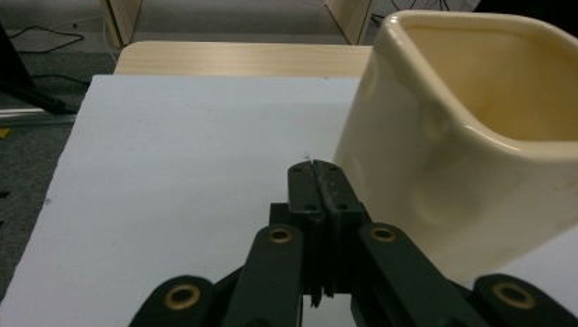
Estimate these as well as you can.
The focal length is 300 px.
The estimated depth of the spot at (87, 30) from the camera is 149.9cm.
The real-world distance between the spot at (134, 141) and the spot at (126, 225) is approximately 6.5cm.
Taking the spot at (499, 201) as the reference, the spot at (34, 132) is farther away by 93.6cm.
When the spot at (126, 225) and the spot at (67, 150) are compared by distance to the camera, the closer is the spot at (126, 225).
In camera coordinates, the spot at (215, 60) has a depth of 31.6cm.
